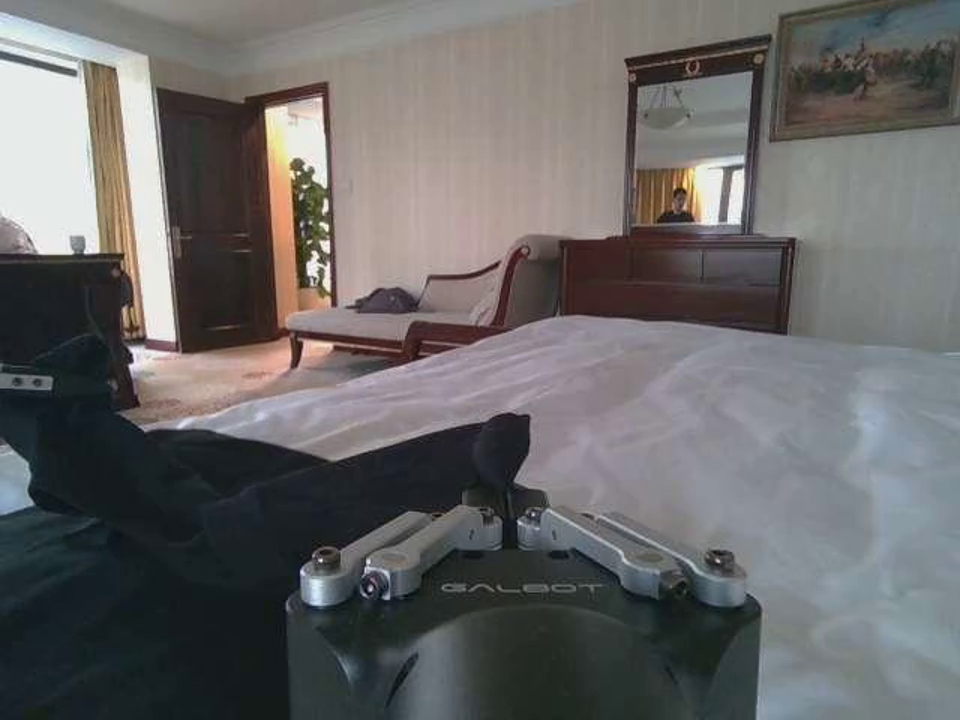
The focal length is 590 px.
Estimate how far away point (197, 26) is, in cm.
431.9
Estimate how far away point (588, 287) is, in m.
3.219
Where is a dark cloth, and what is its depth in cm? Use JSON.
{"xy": [387, 300], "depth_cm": 412.0}
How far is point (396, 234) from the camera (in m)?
4.390
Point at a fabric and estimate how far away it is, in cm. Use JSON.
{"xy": [108, 149], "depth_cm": 463.2}
